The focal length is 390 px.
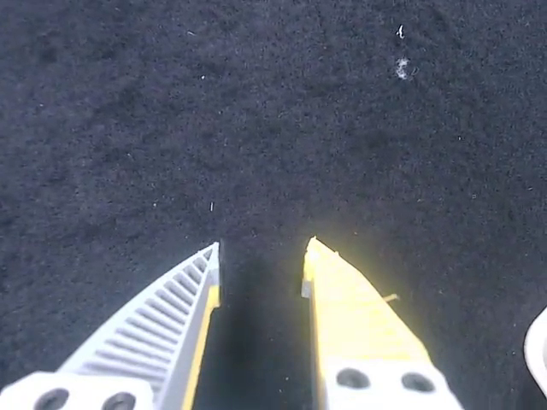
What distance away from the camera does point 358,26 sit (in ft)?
0.607

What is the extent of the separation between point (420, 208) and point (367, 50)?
0.260 ft

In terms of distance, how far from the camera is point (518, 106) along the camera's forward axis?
0.207m

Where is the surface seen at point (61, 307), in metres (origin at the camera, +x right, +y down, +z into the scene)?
(-0.073, 0.039, 0.141)

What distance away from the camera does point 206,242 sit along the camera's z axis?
157 millimetres

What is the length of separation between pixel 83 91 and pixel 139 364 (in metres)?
0.111

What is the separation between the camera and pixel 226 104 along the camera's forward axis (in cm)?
16.4

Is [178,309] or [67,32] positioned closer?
[178,309]

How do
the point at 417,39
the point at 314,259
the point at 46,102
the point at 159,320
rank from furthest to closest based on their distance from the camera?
the point at 417,39 > the point at 46,102 > the point at 314,259 > the point at 159,320

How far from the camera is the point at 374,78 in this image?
18.5 cm

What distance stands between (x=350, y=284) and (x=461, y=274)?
0.344ft

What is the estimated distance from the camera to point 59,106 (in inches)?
5.78

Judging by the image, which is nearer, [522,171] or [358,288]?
[358,288]

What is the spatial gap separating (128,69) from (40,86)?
1.28 inches

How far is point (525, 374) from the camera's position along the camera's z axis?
193mm

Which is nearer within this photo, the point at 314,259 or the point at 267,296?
the point at 314,259

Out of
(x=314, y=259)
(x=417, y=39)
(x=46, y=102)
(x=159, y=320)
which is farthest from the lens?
(x=417, y=39)

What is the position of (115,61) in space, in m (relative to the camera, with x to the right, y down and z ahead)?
(-0.058, -0.054, 0.154)

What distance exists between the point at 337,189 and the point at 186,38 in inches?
3.58

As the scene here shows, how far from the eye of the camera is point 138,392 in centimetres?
6.8

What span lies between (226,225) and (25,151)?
0.260ft

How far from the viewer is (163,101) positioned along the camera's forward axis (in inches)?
6.19

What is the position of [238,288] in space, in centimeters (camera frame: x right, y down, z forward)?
(-1.0, 3.6, 15.8)
